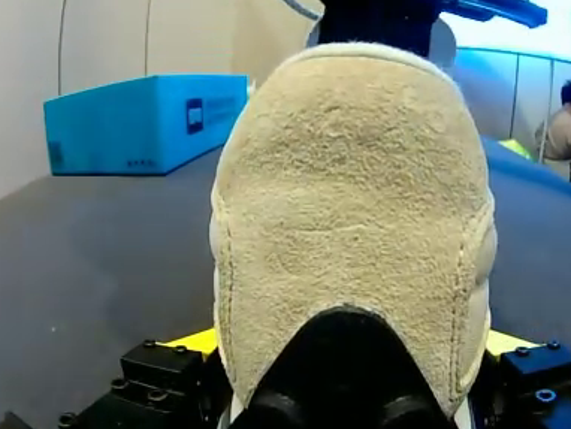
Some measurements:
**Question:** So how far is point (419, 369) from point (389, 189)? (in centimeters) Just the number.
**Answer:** 4.6

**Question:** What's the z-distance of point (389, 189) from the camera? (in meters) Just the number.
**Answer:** 0.072

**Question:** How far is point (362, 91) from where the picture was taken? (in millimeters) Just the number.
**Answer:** 72

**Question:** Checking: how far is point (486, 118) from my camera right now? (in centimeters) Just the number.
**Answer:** 176.1

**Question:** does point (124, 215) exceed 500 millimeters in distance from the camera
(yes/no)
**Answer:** no

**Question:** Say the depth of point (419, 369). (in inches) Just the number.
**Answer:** 2.6

